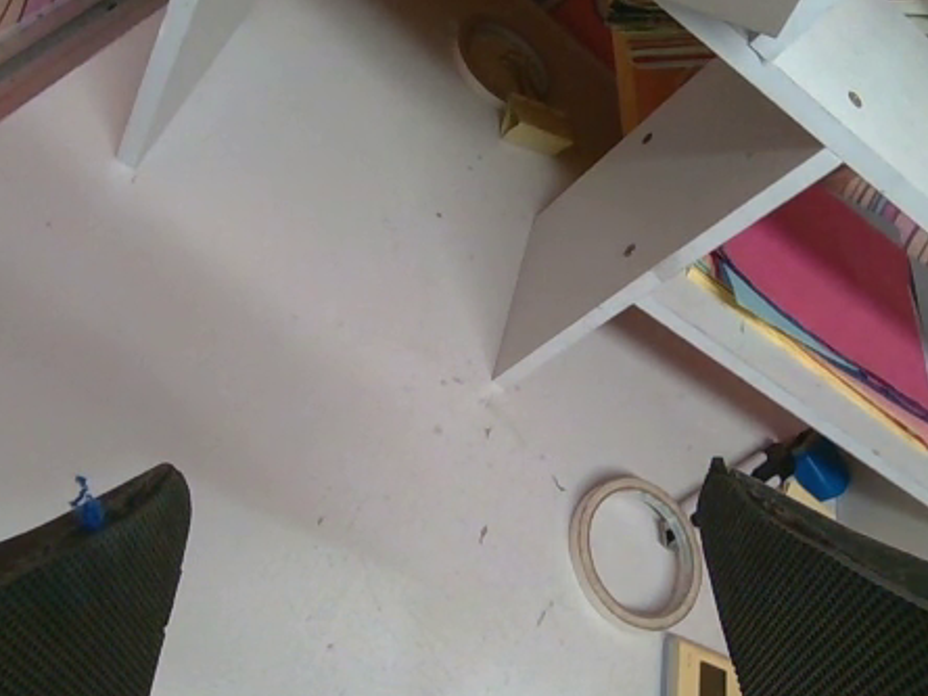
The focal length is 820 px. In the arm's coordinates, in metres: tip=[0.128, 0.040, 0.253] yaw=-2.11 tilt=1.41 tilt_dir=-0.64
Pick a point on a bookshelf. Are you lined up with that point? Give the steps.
Bookshelf: pixel (853, 90)
Going straight down, the gripper lands at: (127, 675)
Error right in the picture ≈ 0.194 m
Error up in the picture ≈ 0.212 m
Picture right, in the arm's axes = (cos(yaw), sin(yaw)) = (cos(-2.11), sin(-2.11)) = (-0.513, -0.858)
Picture up, in the arm's axes = (-sin(yaw), cos(yaw)) = (0.858, -0.513)
Move = error right * picture right + error up * picture up = 0.194 * (-0.513, -0.858) + 0.212 * (0.858, -0.513) = (0.082, -0.275) m
Goal = tip + move = (0.128, 0.040) + (0.082, -0.275) = (0.210, -0.235) m
Length of the move = sqrt(0.082^2 + (-0.275)^2) = 0.287 m
Lined up (within 0.02 m)? 0.287 >= 0.02, so no
